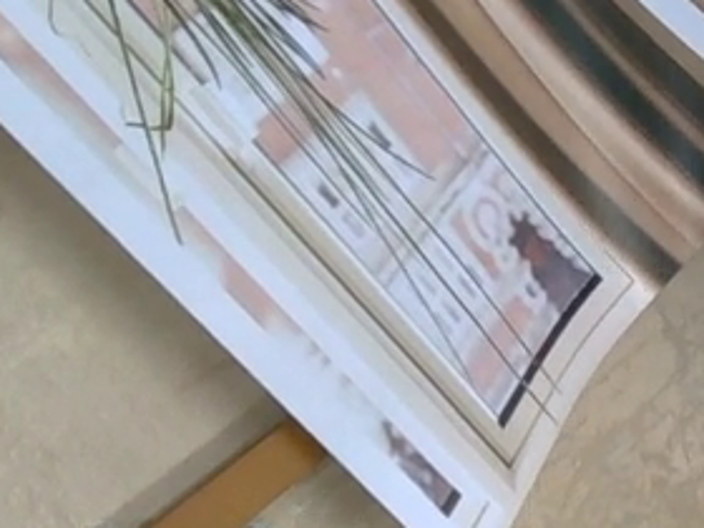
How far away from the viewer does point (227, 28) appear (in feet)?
1.459

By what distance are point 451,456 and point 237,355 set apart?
0.329 ft

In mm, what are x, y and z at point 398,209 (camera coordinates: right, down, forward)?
(21, -22, 463)

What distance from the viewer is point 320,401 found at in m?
0.423

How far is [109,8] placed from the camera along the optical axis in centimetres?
42.8

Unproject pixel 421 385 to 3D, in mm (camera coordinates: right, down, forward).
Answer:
(29, 50, 450)

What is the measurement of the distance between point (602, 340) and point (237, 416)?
7.18 inches

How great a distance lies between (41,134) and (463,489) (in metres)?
0.205

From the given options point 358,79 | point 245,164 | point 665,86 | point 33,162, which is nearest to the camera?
point 33,162

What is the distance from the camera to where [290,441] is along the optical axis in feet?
1.355

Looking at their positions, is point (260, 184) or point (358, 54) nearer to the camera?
point (260, 184)

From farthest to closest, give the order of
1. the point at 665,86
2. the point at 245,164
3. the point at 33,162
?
the point at 665,86 > the point at 245,164 > the point at 33,162

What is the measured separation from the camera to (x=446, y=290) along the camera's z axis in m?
0.465

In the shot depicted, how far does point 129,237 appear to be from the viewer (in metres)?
0.402

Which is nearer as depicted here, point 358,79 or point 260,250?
point 260,250

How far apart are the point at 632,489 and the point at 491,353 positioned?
100 mm

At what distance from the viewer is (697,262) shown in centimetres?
54.4

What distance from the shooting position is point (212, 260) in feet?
1.365

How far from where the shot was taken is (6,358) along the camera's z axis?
383 mm

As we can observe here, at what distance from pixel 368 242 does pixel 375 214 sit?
1.3cm

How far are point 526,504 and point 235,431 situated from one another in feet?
0.442

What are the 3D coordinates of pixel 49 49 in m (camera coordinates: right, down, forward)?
(-0.100, -0.072, 0.414)

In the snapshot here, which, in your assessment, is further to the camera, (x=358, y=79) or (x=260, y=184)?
(x=358, y=79)
